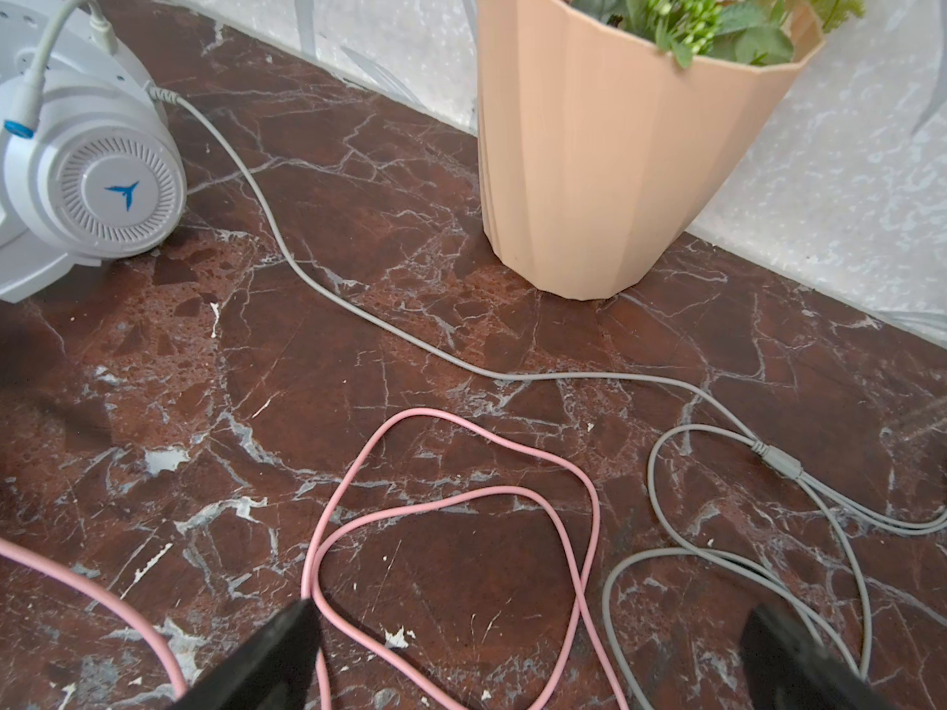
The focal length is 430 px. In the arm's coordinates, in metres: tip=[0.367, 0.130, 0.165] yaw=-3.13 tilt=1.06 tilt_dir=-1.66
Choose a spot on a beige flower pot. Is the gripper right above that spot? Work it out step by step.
Beige flower pot: at (615, 137)
Spot straight below the gripper: (465, 657)
Error right in the picture ≈ 0.052 m
Error up in the picture ≈ 0.207 m
Picture right, in the arm's axes = (cos(yaw), sin(yaw)) = (cos(-3.13), sin(-3.13)) = (-1.000, -0.012)
Picture up, in the arm's axes = (-sin(yaw), cos(yaw)) = (0.012, -1.000)
Move = error right * picture right + error up * picture up = 0.052 * (-1.000, -0.012) + 0.207 * (0.012, -1.000) = (-0.050, -0.208) m
Target = tip + move = (0.367, 0.130) + (-0.050, -0.208) = (0.317, -0.078) m
Distance to move = sqrt((-0.050)^2 + (-0.208)^2) = 0.214 m
Lined up (within 0.02 m)? 0.214 >= 0.02, so no
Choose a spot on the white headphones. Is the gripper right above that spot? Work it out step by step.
White headphones: at (72, 161)
Spot straight below the gripper: (465, 657)
Error right in the picture ≈ -0.228 m
Error up in the picture ≈ 0.208 m
Picture right, in the arm's axes = (cos(yaw), sin(yaw)) = (cos(-3.13), sin(-3.13)) = (-1.000, -0.012)
Picture up, in the arm's axes = (-sin(yaw), cos(yaw)) = (0.012, -1.000)
Move = error right * picture right + error up * picture up = -0.228 * (-1.000, -0.012) + 0.208 * (0.012, -1.000) = (0.230, -0.205) m
Target = tip + move = (0.367, 0.130) + (0.230, -0.205) = (0.597, -0.075) m
Distance to move = sqrt(0.230^2 + (-0.205)^2) = 0.308 m
Lined up (within 0.02 m)? 0.308 >= 0.02, so no
